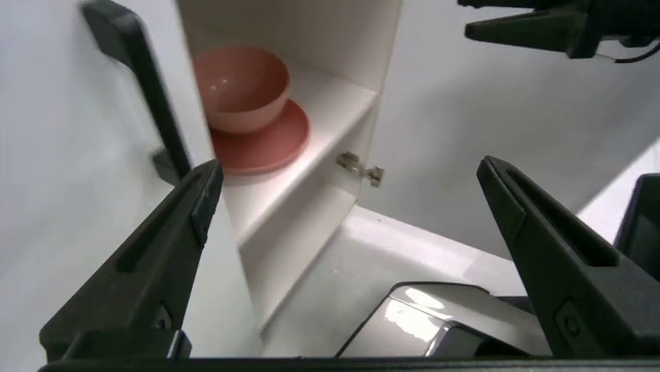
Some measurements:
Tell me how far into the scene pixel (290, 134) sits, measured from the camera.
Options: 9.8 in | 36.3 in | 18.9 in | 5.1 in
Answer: 18.9 in
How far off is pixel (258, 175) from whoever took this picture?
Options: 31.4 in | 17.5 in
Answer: 17.5 in
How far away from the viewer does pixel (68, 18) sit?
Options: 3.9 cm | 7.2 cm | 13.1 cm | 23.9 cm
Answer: 13.1 cm
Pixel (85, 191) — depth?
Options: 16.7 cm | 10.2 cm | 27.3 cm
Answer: 16.7 cm
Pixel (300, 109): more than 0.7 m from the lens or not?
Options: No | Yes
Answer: No
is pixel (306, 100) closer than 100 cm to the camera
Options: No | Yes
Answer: Yes
